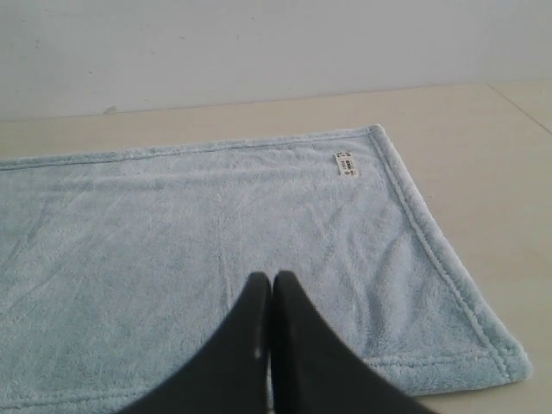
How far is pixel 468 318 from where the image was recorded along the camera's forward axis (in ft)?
1.017

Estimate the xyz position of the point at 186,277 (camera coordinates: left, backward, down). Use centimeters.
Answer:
(7.5, -36.3, 7.5)

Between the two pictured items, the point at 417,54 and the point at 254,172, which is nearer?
the point at 254,172

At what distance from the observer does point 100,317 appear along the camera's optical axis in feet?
1.095

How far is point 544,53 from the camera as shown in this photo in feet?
2.118

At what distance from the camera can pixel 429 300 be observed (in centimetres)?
32.5

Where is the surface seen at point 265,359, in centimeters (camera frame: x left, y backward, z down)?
(0.2, -7.8, 3.1)

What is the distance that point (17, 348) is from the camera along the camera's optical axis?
0.316 metres

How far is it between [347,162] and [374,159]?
0.033 meters

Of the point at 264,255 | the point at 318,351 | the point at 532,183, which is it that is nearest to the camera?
the point at 318,351

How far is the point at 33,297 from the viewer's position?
14.02 inches

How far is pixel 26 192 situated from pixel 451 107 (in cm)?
55.9

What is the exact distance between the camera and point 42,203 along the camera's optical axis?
473 mm

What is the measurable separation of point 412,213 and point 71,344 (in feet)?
1.026

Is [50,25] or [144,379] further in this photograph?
[50,25]

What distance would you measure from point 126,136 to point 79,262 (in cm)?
25.4

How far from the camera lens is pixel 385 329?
30.7 cm

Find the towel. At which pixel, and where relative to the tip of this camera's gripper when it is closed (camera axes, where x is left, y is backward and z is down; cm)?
[172,241], offset (9.6, -28.4, 1.7)
